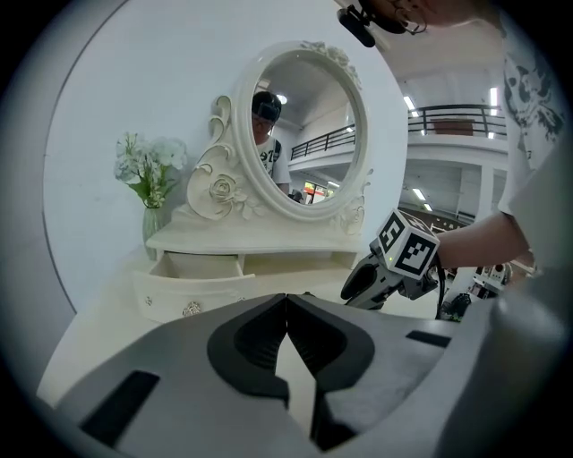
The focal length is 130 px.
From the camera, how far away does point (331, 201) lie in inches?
18.68

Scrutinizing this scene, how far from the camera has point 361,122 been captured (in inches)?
17.45

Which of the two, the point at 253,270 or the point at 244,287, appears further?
the point at 253,270

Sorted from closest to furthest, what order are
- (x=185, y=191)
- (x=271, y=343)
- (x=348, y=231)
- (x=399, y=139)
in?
(x=271, y=343), (x=185, y=191), (x=348, y=231), (x=399, y=139)

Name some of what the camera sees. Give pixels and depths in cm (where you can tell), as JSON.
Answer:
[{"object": "small drawer", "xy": [192, 266], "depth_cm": 23.2}, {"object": "oval mirror", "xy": [300, 126]}]

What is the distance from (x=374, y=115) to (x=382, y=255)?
668 millimetres

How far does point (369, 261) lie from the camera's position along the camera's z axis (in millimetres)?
242

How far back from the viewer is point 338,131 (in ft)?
12.30

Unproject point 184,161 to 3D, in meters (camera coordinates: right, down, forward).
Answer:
(-0.176, -0.119, 0.191)

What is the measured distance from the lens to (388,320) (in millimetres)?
57

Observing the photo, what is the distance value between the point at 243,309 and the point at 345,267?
18.75 inches

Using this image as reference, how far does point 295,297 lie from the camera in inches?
3.86

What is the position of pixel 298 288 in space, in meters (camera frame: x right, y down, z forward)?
(0.031, 0.141, 0.304)

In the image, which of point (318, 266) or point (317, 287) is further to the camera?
point (318, 266)

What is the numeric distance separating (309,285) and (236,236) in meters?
0.21

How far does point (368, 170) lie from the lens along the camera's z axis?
1.608ft

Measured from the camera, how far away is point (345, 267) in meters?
0.47

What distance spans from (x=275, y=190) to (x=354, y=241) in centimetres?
41.1
